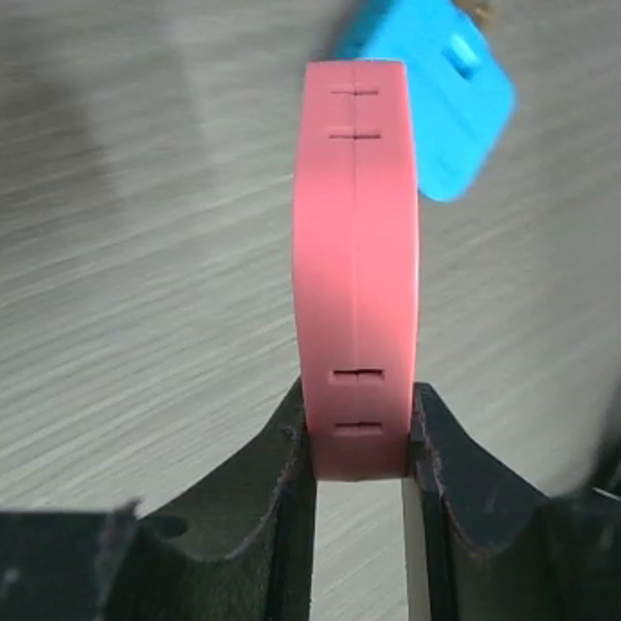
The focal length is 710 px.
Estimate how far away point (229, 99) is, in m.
0.207
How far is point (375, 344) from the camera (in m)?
0.101
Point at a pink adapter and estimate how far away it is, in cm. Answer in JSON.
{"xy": [353, 204], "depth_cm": 9.2}
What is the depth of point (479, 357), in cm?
31.2
